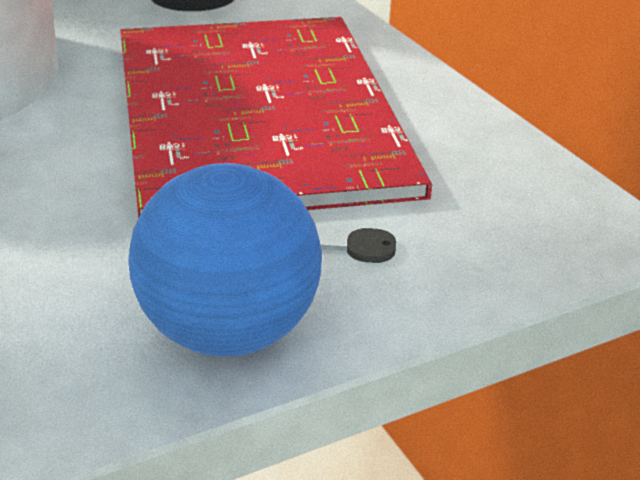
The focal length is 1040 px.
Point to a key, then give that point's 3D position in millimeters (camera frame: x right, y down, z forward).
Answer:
(364,245), at (20, 2, 461)

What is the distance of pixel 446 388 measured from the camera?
1.383 feet

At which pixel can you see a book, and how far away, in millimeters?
(266, 110), 552 millimeters

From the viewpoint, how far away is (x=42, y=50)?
1.877 feet

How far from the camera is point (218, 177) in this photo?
0.373m

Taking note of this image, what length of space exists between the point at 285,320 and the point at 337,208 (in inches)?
4.95

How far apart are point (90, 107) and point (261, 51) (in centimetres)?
10.8

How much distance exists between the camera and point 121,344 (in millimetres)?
408

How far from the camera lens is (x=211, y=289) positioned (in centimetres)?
35.9

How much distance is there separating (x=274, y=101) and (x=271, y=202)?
200 millimetres

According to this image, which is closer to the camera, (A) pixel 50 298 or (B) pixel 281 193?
(B) pixel 281 193

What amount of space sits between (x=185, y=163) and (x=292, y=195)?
0.135 meters

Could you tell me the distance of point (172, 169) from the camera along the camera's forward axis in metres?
0.500

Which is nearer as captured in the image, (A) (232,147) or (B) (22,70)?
(A) (232,147)

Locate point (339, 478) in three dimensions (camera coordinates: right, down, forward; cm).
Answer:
(2.9, 35.5, 154.3)

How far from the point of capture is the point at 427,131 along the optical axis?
0.557m

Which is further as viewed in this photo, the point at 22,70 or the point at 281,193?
the point at 22,70

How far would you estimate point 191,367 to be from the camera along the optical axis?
398mm

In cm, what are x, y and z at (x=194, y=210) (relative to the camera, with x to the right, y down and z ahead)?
(-4.4, -1.0, 36.3)
